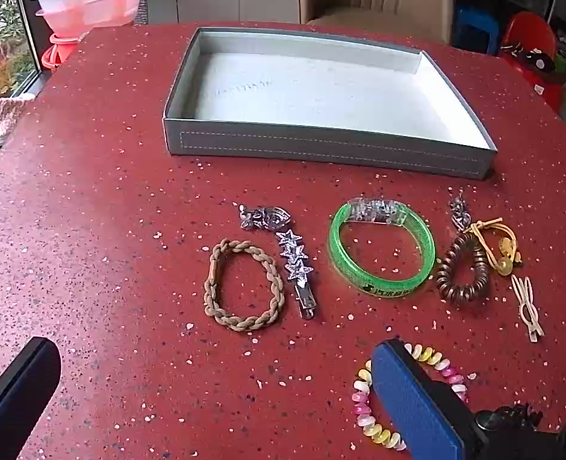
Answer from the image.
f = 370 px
Tell me if the surface at <368, 73> is beyond 900 mm from the camera.
A: No
B: Yes
Answer: A
Any idea how far the surface at <332, 334> is from the surface at <368, 123>?
A: 392 mm
B: 220 mm
Answer: B
how far away is the surface at <135, 249> from the camera in this shot
A: 226 mm
B: 112 mm
Answer: A
Can you tell me whether the surface at <332, 334> or the surface at <398, 102> is closer to the camera?
A: the surface at <398, 102>
B: the surface at <332, 334>
Answer: B
Depth comparison between the surface at <368, 123> and the surface at <340, 353>: which is farther?
A: the surface at <340, 353>
B: the surface at <368, 123>
Answer: B
What is the true 3D distance from the surface at <12, 425> to the surface at <368, 73>?
A: 70 mm
B: 132 mm
C: 468 mm
D: 248 mm
Answer: C
